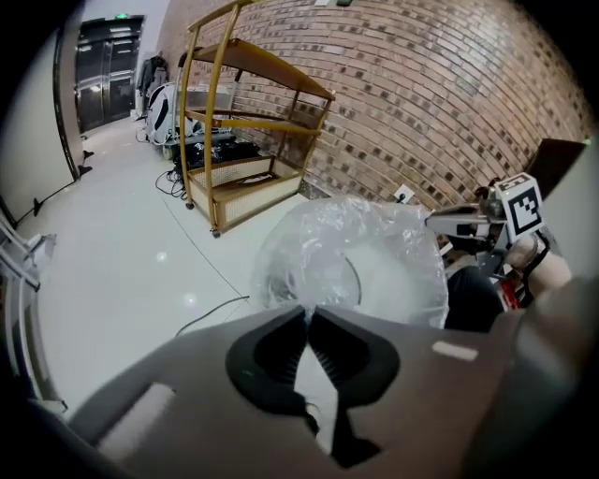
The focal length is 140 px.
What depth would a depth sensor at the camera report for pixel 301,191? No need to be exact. 103 cm
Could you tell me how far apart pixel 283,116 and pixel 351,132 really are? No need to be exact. 50 cm
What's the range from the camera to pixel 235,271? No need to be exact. 50 cm
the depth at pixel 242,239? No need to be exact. 61 cm
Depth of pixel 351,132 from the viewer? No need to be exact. 68 cm
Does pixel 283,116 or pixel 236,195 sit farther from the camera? Pixel 283,116
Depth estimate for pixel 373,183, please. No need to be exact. 77 cm
